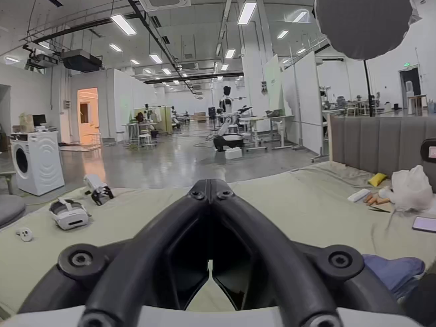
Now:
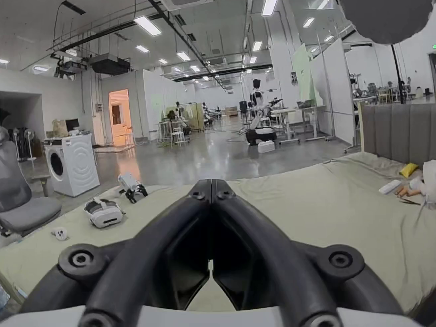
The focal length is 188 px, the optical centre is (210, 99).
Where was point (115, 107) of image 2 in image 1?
[83, 106]
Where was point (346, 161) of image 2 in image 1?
[314, 169]
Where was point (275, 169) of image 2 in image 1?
[242, 176]
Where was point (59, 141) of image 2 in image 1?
[25, 137]
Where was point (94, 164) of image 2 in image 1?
[59, 163]
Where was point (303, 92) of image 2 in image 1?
[272, 101]
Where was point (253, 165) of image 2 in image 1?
[220, 171]
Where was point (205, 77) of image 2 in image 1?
[176, 81]
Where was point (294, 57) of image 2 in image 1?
[266, 67]
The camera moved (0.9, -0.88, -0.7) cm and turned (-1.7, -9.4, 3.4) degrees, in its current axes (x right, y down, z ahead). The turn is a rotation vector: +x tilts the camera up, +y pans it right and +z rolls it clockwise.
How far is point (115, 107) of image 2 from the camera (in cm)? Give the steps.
Same point in image 1: (83, 106)
Lens distortion: too large to triangulate
Depth ~ 728.0 cm
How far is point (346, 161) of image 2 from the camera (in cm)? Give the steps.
Same point in image 1: (314, 169)
Lens distortion: too large to triangulate
Depth ~ 104.3 cm
